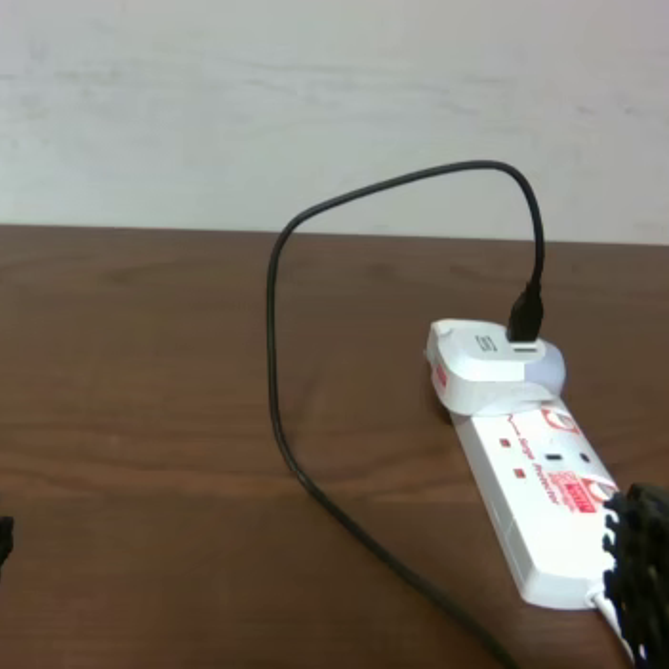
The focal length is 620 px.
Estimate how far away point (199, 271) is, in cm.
55.4
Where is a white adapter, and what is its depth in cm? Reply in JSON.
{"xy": [546, 481], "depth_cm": 29.5}
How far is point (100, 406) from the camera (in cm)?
38.5
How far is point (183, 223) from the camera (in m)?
0.61
